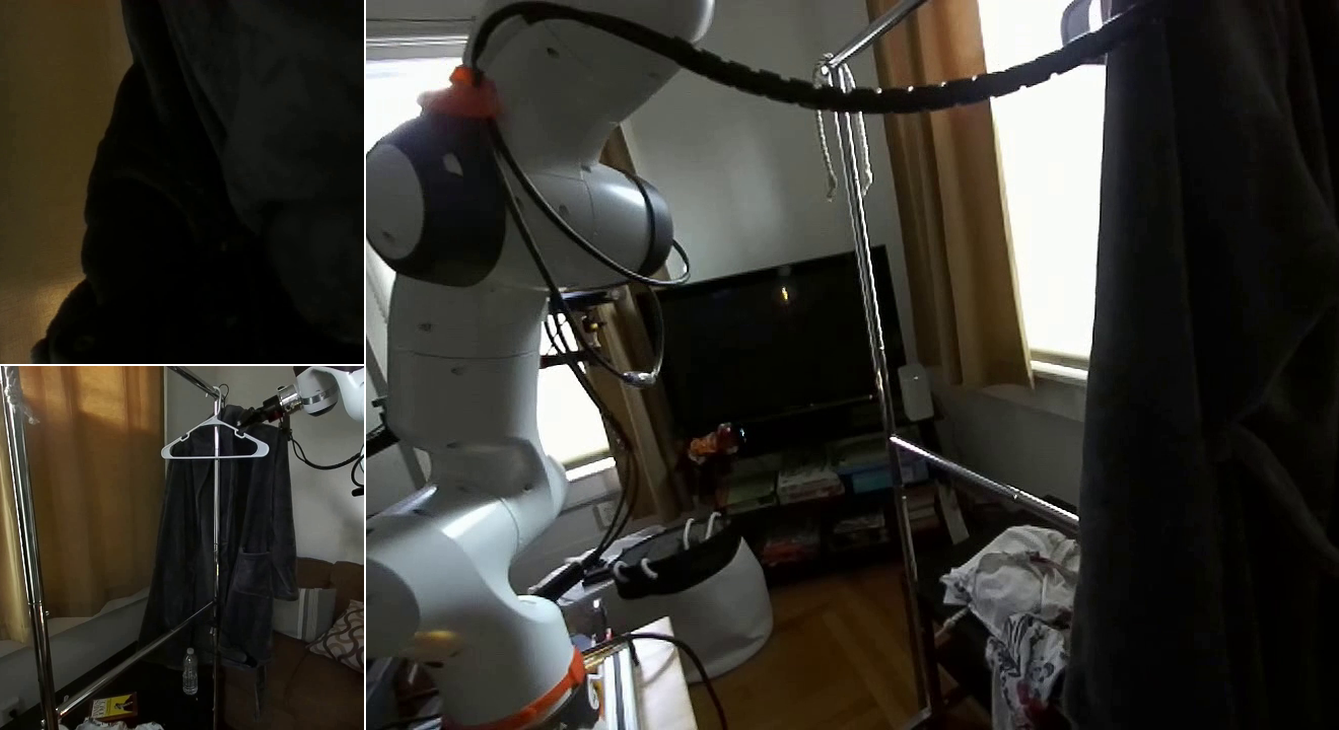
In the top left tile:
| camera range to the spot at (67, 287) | 0.70 metres. |
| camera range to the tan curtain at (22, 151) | 0.70 metres. |
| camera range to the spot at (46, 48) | 0.73 metres. |
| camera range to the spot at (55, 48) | 0.73 metres. |
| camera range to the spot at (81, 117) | 0.74 metres. |
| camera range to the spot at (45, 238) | 0.70 metres. |
